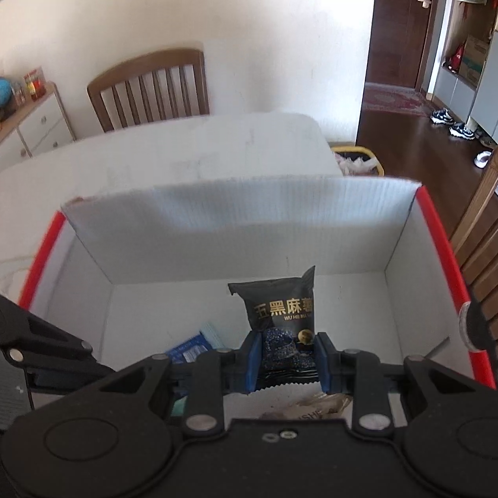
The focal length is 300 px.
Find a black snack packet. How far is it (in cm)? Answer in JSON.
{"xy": [279, 306], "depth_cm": 15.4}
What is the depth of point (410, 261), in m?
0.210
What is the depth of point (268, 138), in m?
0.408
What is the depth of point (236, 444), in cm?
5.0
